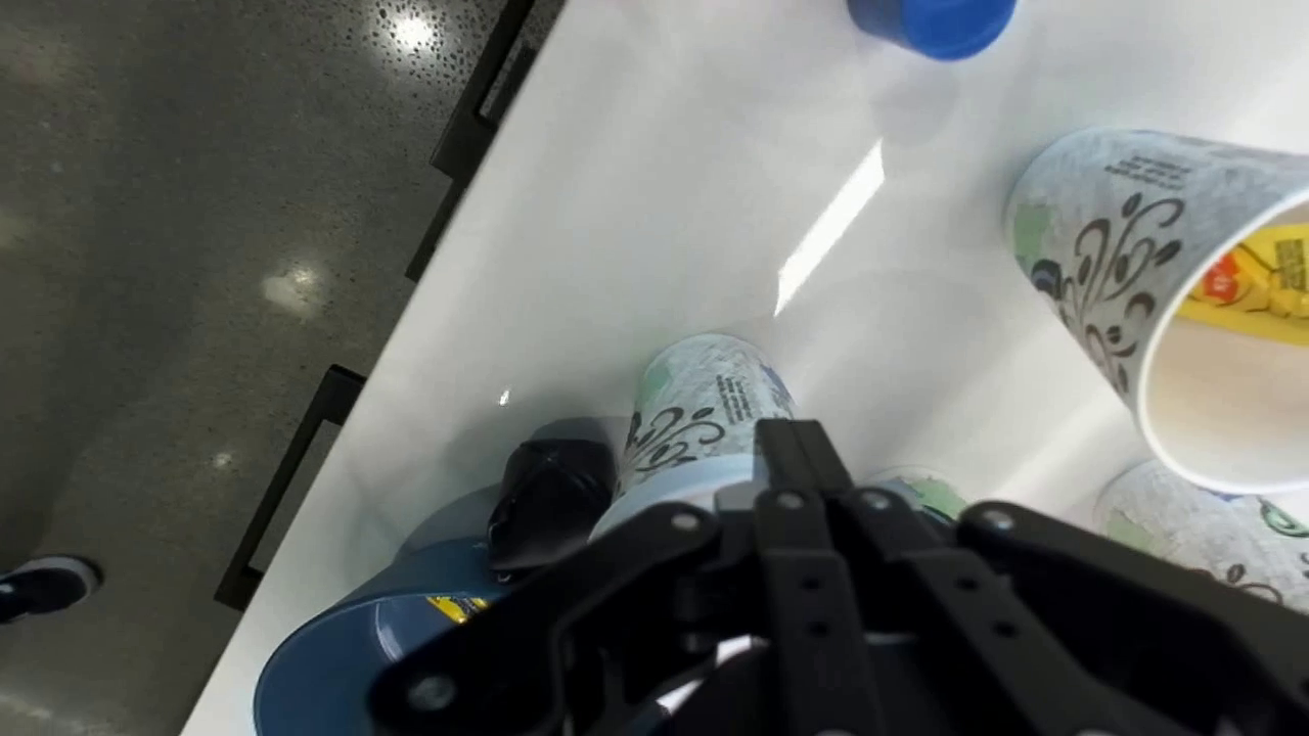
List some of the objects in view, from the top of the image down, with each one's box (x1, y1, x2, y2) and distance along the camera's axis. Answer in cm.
patterned paper cup: [1005, 129, 1309, 494]; 20.4 cm
yellow snack packet: [1178, 224, 1309, 346]; 22.7 cm
patterned paper cup: [616, 333, 794, 500]; 23.9 cm
blue cup: [254, 537, 507, 736]; 33.4 cm
black shoe: [0, 555, 101, 623]; 131.1 cm

